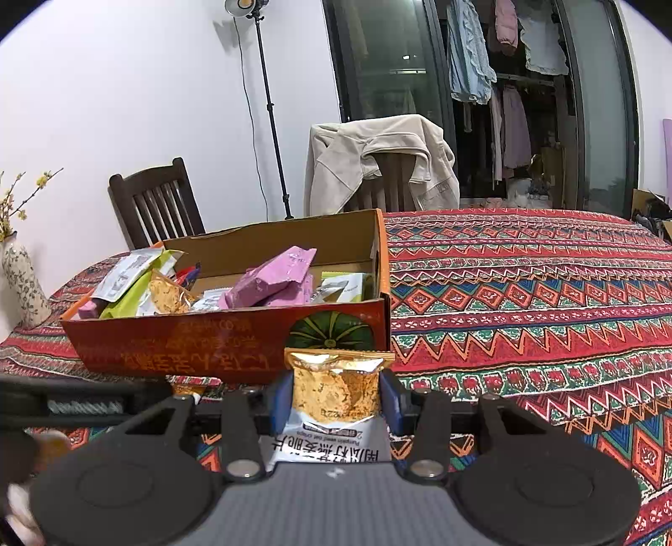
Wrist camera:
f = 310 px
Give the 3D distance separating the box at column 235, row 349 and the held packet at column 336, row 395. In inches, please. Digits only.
4.6

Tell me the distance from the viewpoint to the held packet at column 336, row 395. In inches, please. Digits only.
4.8

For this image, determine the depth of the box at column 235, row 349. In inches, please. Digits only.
8.4

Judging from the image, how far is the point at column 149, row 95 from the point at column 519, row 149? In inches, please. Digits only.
129.6

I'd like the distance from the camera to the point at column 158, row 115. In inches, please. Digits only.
35.6

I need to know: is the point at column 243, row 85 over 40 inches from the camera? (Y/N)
Y.

